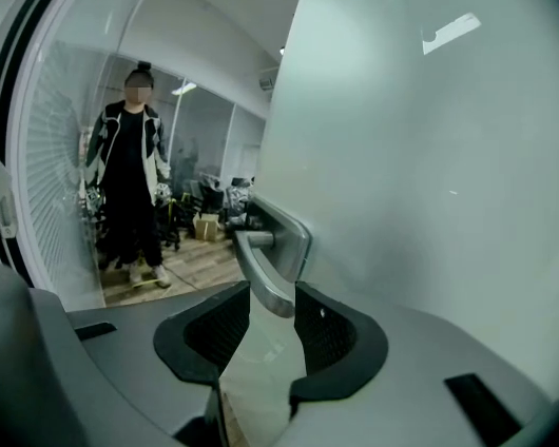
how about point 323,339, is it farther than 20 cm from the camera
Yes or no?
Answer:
No.
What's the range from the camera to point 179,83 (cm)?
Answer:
149
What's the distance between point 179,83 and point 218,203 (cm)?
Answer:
188
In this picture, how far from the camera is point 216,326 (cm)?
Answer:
7
